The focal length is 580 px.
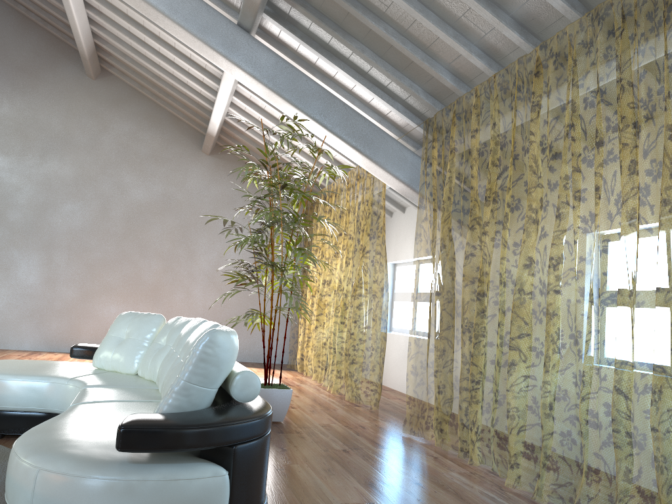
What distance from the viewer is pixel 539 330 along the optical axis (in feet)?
27.7

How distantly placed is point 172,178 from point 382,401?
5016 mm

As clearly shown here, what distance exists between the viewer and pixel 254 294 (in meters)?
9.27

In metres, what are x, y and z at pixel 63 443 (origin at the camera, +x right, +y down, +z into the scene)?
(-0.91, 0.64, 1.95)

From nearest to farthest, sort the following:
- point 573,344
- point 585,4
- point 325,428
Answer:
point 585,4 → point 325,428 → point 573,344

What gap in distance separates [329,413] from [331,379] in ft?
54.1

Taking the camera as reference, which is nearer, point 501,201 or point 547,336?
point 501,201

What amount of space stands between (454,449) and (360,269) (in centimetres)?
1257

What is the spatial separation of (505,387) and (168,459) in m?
7.87

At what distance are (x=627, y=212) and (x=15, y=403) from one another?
10.3 meters

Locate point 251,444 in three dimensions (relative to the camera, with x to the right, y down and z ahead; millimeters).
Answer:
(-294, 667, 2015)

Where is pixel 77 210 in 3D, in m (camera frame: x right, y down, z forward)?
(-3.82, -0.62, 8.61)

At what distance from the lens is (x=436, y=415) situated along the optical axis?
1216cm

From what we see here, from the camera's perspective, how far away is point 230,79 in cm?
606

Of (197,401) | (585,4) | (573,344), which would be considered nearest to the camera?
(197,401)

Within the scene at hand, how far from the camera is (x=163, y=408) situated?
2.03 metres

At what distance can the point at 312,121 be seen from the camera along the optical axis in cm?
509

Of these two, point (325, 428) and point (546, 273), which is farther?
point (546, 273)

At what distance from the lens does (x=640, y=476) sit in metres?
6.67

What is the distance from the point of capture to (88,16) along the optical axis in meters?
7.32

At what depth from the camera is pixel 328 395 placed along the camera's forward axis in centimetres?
625

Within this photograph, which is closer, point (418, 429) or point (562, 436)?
point (562, 436)

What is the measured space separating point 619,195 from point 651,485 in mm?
3628
